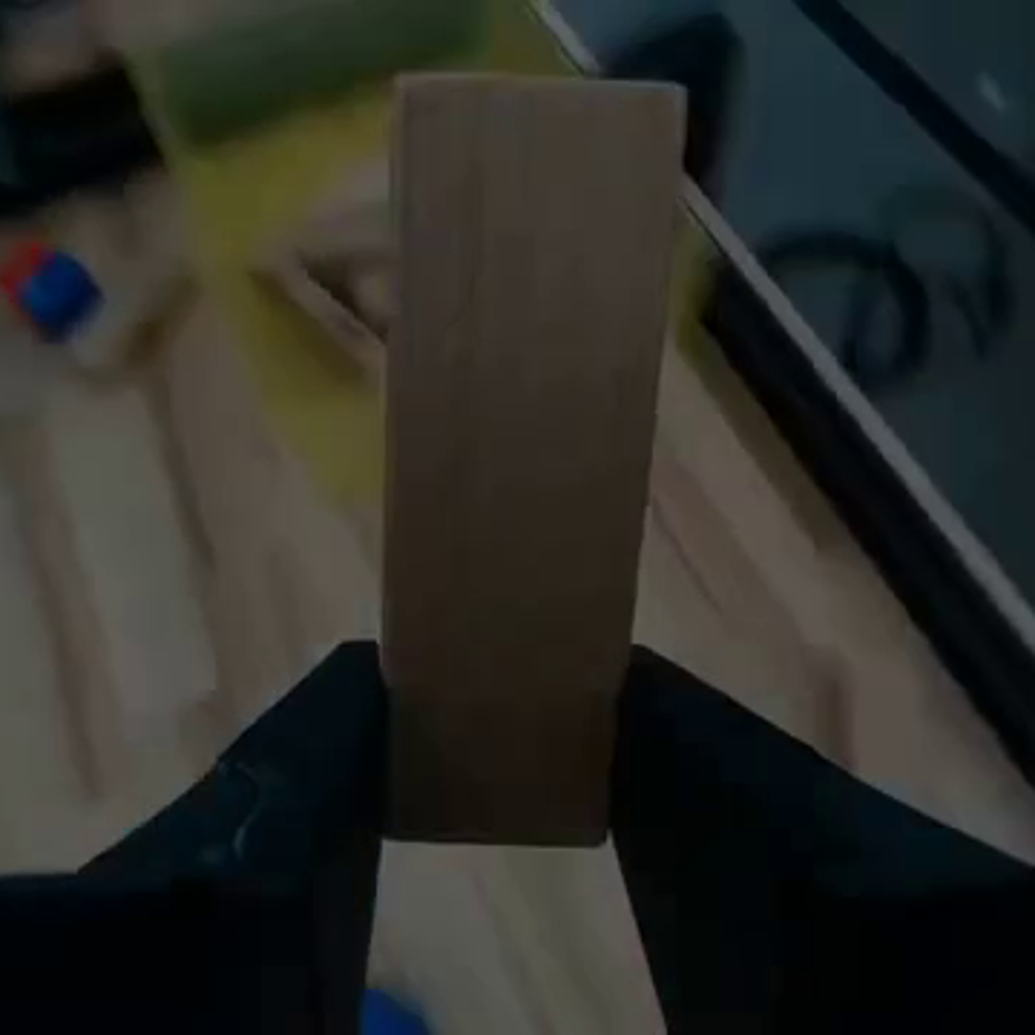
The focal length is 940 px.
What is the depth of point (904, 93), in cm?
167.4
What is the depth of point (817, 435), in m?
0.379
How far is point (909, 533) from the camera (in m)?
0.355
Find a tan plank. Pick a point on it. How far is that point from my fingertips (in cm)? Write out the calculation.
Where the fingertips would meet: pixel (499, 681), depth ≈ 10.9 cm
Tan plank: pixel (536, 217), depth ≈ 8.4 cm
Forward = object depth - fingertip depth = 8.4 - 10.9 = -2.5 cm
Right of the fingertips ≈ 0.1 cm
Down from the fingertips ≈ -4.6 cm
Straight-line distance = √(forward² + right² + down²) = √((-2.5)² + 0.1² + (-4.6)²) = 5.2 cm
